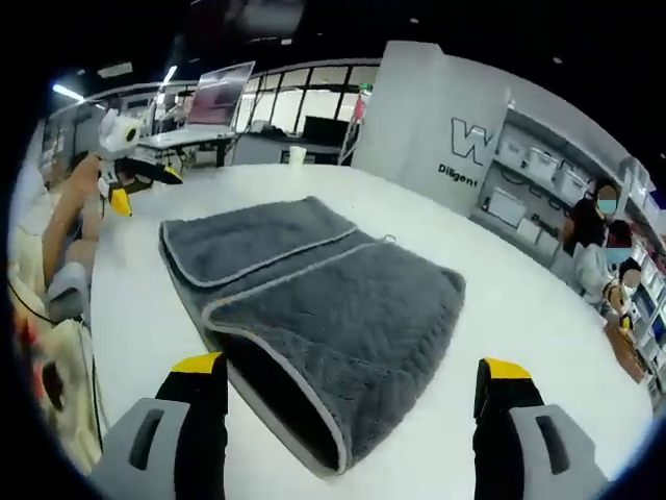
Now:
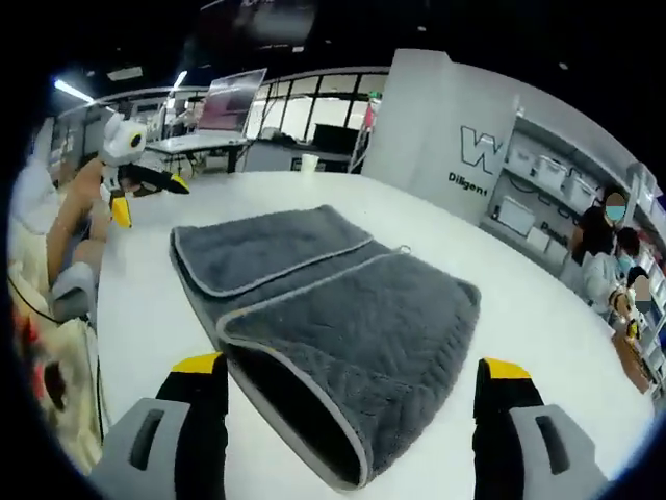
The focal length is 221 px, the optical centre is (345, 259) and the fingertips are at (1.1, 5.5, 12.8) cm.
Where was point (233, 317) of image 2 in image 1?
[218, 306]
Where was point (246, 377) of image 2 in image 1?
[229, 363]
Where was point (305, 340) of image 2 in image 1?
[286, 326]
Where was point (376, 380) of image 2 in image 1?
[354, 365]
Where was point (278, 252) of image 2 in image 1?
[263, 243]
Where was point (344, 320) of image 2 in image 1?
[327, 311]
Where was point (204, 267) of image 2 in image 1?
[191, 258]
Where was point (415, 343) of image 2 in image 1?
[399, 332]
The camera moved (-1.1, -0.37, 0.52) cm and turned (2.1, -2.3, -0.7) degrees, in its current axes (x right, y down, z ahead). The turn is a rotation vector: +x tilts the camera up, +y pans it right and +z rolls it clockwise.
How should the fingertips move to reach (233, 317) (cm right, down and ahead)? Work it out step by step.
In image 1: (218, 306)
Lens distortion: too large to triangulate
Depth ≈ 17.8 cm
Right of the camera ≈ -10.2 cm
Down from the camera ≈ 5.3 cm
Offset = (right, down, depth) − fingertips = (-10.2, 5.3, 17.8) − (1.1, 5.5, 12.8) = (-11.3, -0.2, 5.0) cm
Between the fingers? no
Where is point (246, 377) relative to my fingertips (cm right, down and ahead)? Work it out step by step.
In image 1: (229, 363)
Lens distortion: too large to triangulate
Depth ≈ 13.9 cm
Right of the camera ≈ -7.6 cm
Down from the camera ≈ 9.1 cm
Offset = (right, down, depth) − fingertips = (-7.6, 9.1, 13.9) − (1.1, 5.5, 12.8) = (-8.7, 3.6, 1.1) cm
Between the fingers? no
